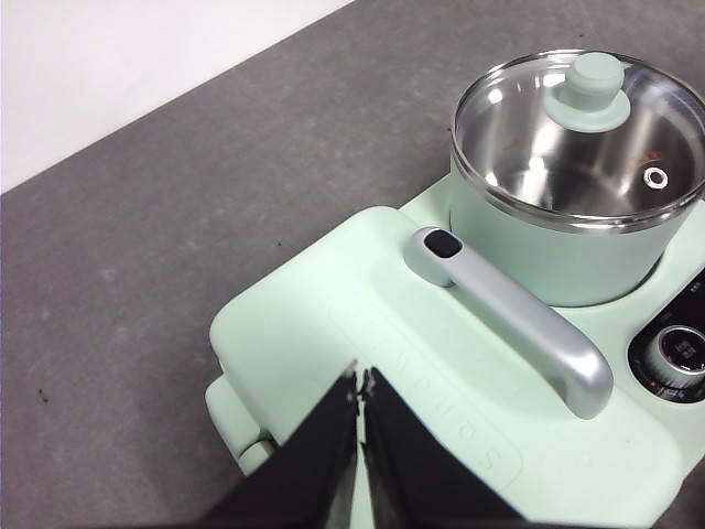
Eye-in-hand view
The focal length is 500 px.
measured depth of the flat rectangular mint-green griddle cover @ <331, 364>: 12.0 inches
range to pixel <391, 273>: 13.3 inches
estimated depth of pixel <653, 337>: 12.5 inches
pixel <567, 424> or pixel <131, 150> in front: Pixel <567, 424>
true distance the flat rectangular mint-green griddle cover @ <331, 364> to pixel <653, 337>: 8.1 inches
